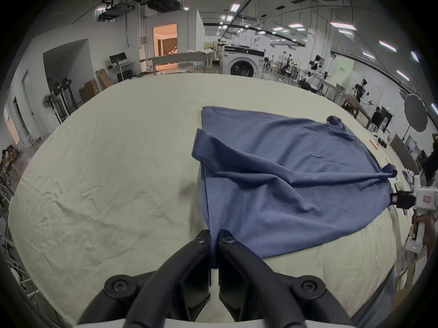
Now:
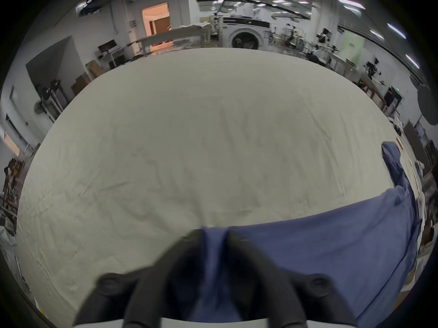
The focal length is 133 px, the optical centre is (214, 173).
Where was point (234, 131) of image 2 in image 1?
[224, 117]
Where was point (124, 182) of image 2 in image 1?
[163, 130]
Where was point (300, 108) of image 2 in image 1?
[267, 110]
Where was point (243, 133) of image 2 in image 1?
[229, 117]
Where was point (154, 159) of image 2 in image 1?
[182, 123]
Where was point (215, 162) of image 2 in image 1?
[214, 126]
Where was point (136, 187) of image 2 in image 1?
[171, 132]
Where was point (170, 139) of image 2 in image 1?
[190, 117]
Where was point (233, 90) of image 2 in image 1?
[226, 101]
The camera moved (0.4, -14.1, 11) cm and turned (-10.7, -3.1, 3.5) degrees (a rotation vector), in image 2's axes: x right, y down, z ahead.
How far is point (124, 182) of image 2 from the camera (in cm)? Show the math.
Same point in image 1: (163, 130)
Lens distortion: too large to triangulate
Estimated depth ~ 13.4 cm
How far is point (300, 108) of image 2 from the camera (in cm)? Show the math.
Same point in image 1: (267, 110)
Lens distortion: too large to triangulate
Estimated depth ~ 19.4 cm
